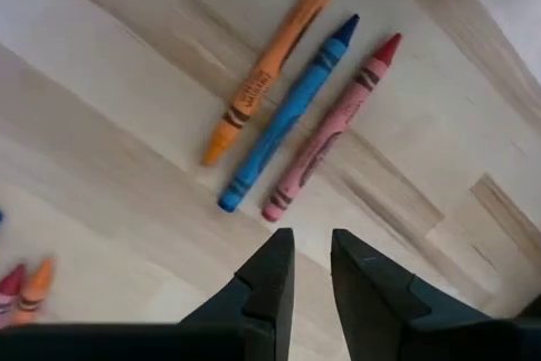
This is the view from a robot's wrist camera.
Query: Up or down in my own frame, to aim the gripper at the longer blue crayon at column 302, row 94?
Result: In the gripper frame, the vertical direction toward the longer blue crayon at column 302, row 94 is up.
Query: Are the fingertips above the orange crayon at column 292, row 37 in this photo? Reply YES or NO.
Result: NO.
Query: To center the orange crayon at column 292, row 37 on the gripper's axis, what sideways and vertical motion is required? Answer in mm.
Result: To line the gripper up with the orange crayon at column 292, row 37 in its own frame, it should move 8 millimeters to the left and 60 millimeters up.
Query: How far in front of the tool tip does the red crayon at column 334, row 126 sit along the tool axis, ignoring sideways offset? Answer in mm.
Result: The gripper's remaining advance to be level with the red crayon at column 334, row 126 is 55 millimeters.
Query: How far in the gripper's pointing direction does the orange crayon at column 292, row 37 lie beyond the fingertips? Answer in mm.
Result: The forward offset of the orange crayon at column 292, row 37 from the gripper's fingertips along the approach axis is 50 millimeters.
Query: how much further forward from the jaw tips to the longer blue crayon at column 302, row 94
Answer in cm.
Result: Measured along the approach axis, the fingertips are short of the longer blue crayon at column 302, row 94 by 5.2 centimeters.
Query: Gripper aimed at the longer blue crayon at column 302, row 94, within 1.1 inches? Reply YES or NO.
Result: NO.
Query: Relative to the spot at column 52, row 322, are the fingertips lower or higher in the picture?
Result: The fingertips are higher in the picture.
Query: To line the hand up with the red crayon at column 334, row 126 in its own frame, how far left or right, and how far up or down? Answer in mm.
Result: In the gripper's own frame, pointing the fingers straight at the red crayon at column 334, row 126 calls for a shift of 10 millimeters to the right and 26 millimeters up.
